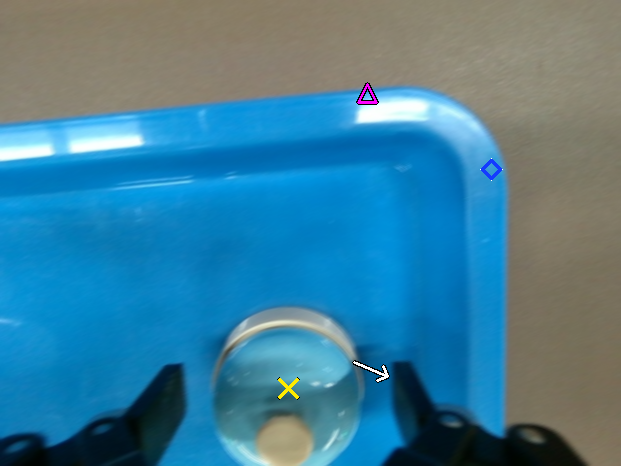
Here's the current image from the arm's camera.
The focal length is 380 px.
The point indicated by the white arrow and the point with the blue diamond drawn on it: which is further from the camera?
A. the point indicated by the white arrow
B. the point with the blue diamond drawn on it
A
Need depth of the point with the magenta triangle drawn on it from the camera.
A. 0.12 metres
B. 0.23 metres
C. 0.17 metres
A
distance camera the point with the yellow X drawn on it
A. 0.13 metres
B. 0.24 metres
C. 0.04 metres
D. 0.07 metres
A
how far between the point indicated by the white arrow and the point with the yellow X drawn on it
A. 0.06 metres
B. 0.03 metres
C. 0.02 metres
A
